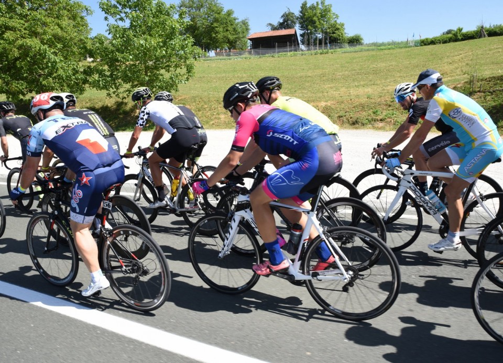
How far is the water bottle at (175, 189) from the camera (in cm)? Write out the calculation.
Edge pixels: (176, 178), (172, 197)
Physical size ≈ 28.3 cm
Apparent size = sqrt((176 - 172)^2 + (197 - 178)^2) = 19 px
Focal length ≈ 440 px
Distance = focal length * physical size / apparent size = 440 * 28.3 / 19 = 655.4 cm
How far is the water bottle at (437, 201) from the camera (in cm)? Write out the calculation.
Edge pixels: (426, 190), (444, 212)
Physical size ≈ 33.8 cm
Apparent size = sqrt((444 - 426)^2 + (212 - 190)^2) = 28 px
Distance = focal length * physical size / apparent size = 440 * 33.8 / 28 = 531.1 cm
